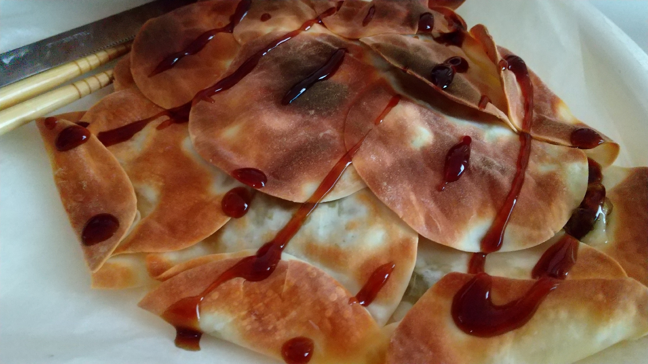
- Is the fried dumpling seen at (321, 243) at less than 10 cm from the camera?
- no
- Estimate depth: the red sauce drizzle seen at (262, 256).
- 17.7 cm
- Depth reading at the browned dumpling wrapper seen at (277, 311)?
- 17.0 cm
